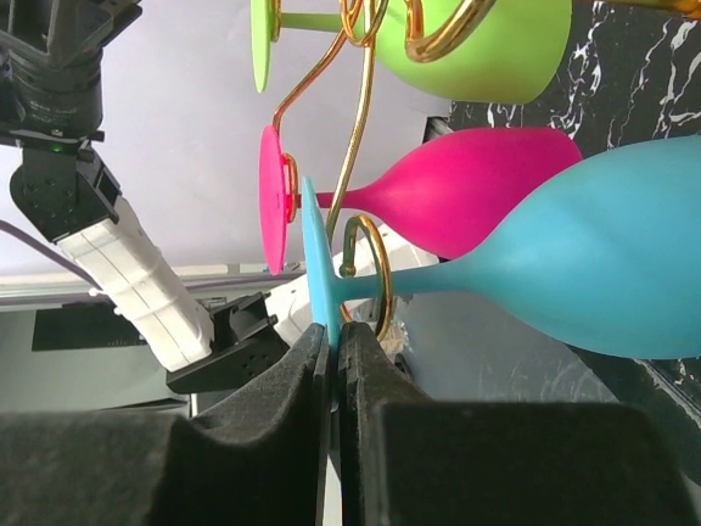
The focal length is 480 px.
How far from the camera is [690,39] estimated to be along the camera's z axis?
37.3cm

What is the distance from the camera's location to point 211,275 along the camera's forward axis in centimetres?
83.9

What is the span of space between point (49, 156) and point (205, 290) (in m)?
0.459

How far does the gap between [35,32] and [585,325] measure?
305 millimetres

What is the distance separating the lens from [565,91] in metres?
0.505

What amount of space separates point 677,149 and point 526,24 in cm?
15.5

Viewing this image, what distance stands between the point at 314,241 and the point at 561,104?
0.461 metres

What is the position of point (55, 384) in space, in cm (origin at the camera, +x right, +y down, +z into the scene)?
(-162.6, 66.8, 263.5)

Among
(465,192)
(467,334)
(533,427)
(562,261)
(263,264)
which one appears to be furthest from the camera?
(263,264)

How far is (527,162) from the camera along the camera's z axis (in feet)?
0.930

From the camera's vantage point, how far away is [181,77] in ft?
2.188

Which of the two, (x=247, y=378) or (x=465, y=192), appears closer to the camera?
(x=465, y=192)

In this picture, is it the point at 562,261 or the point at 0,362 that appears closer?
the point at 562,261

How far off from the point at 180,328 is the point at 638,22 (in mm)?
512

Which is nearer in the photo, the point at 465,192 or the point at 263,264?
the point at 465,192

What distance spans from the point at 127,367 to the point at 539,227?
3.020m

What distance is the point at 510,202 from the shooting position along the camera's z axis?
0.275 m

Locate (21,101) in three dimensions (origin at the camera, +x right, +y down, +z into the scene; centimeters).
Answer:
(-23.6, -11.5, 34.8)

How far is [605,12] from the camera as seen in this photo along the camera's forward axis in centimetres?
45.1

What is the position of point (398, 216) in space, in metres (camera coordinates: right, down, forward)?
(0.028, -0.027, 0.282)

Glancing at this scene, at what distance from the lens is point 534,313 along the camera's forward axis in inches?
6.16

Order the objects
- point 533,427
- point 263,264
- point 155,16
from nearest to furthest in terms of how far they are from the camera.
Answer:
point 533,427, point 155,16, point 263,264

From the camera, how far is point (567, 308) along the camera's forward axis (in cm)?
14.9
